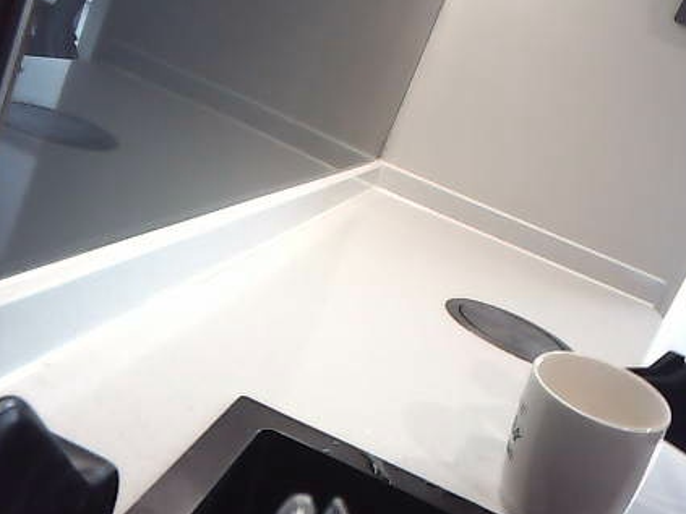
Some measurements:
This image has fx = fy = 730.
Please report the distance between the lens and the mug at (x=586, y=451). -> 43.9 cm
Please report the distance between the lens and the round dark cover at (x=505, y=328). -> 83.1 cm
Please report the distance between the lens and the surface at (x=286, y=432). -> 46.1 cm
Please report the distance between the lens and the surface at (x=49, y=41). -> 38.1 cm
Please report the distance between the lens and the surface at (x=185, y=49). -> 52.1 cm
Please report the distance between the lens and the surface at (x=373, y=185). -> 136.2 cm
From where this photo was taken, how far away is the surface at (x=461, y=125)? -> 130.8 cm
I'd like the distance from the camera to the surface at (x=80, y=25). -> 39.9 cm
